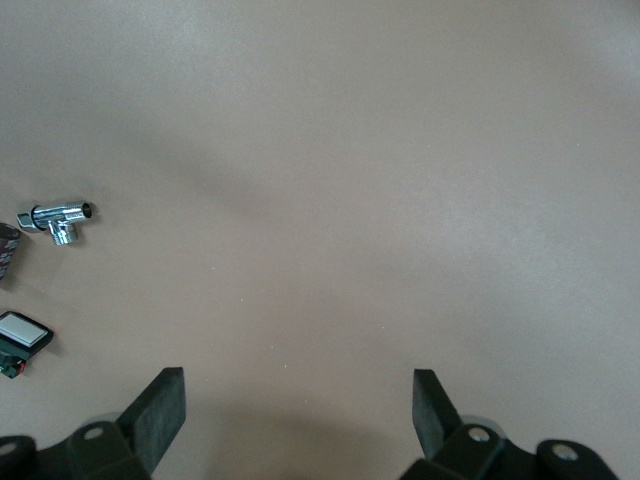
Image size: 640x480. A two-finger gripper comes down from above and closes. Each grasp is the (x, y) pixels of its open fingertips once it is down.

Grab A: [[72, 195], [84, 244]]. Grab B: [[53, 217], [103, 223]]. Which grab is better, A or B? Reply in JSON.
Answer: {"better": "A", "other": "finger_hits_object"}

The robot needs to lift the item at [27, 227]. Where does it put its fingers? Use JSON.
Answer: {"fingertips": [[52, 193], [69, 252]]}

